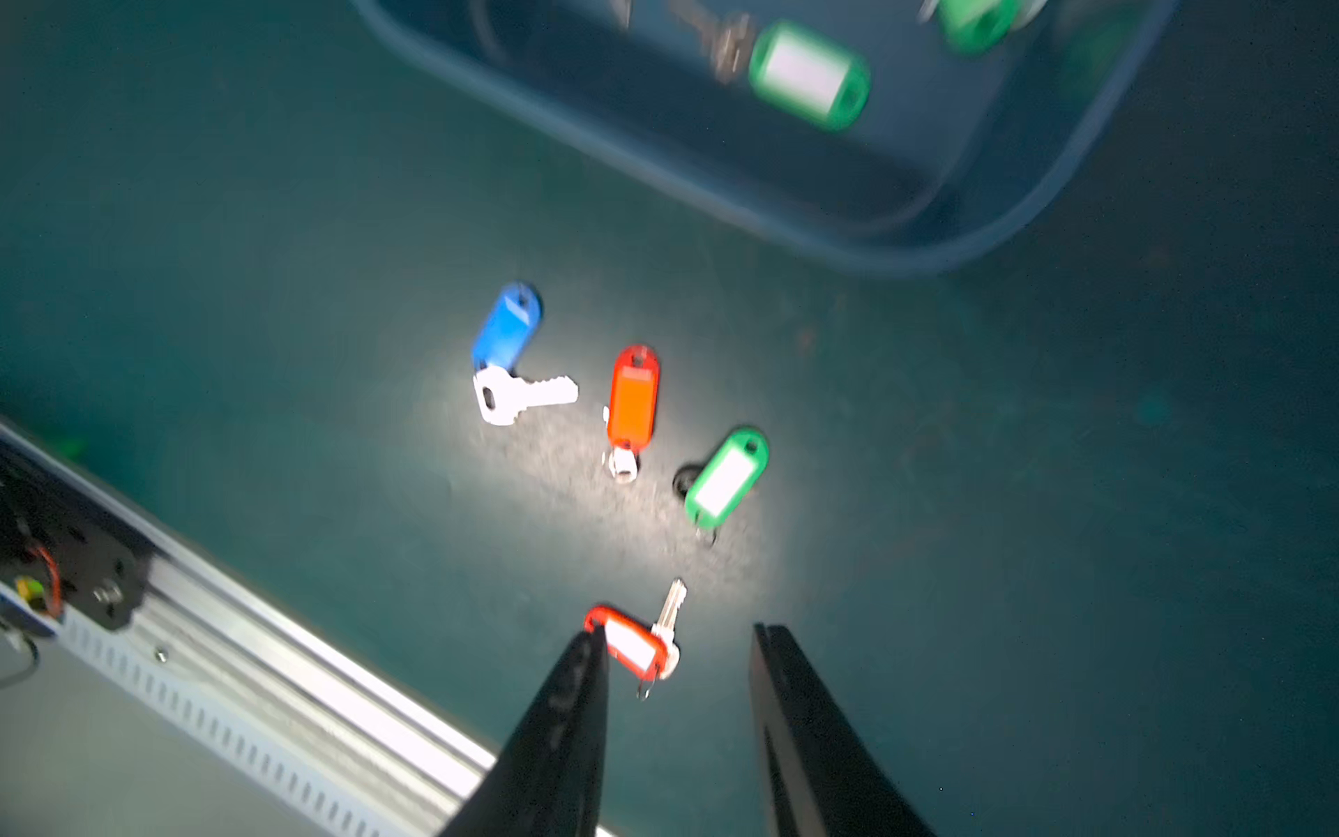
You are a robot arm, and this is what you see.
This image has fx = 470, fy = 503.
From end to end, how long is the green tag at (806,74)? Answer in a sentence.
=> The object referred to as the green tag at (806,74) is roughly 4.9 cm long.
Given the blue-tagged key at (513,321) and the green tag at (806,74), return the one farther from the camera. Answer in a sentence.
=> Comparing how far the blue-tagged key at (513,321) and the green tag at (806,74) are from the camera, the farther is the blue-tagged key.
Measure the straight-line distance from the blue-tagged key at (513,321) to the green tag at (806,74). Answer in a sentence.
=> The segment joining the blue-tagged key at (513,321) and the green tag at (806,74) has a length of 16.1 cm.
